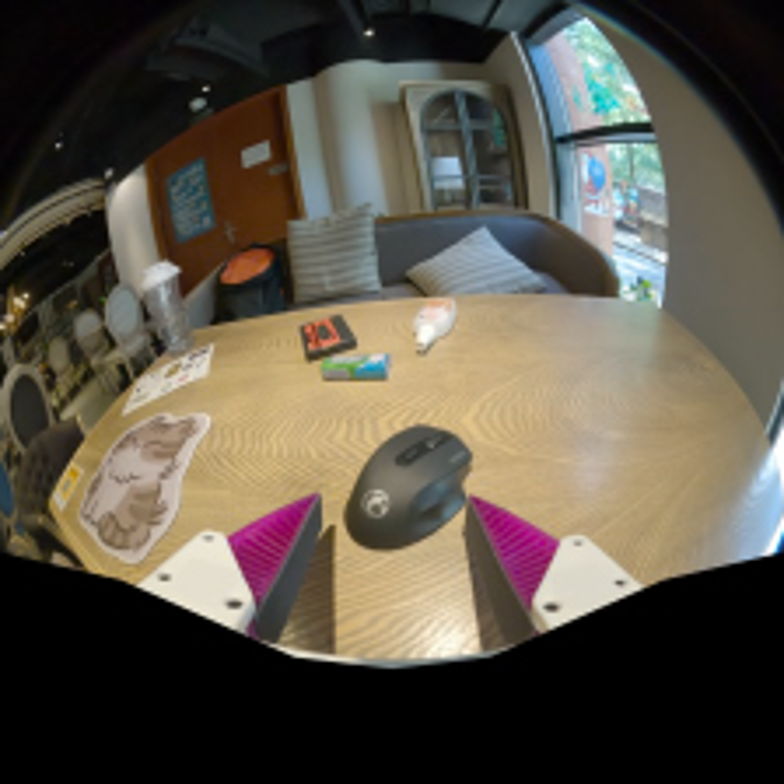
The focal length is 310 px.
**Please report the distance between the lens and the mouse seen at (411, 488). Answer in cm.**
around 20.5 cm

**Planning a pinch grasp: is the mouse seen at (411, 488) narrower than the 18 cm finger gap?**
yes

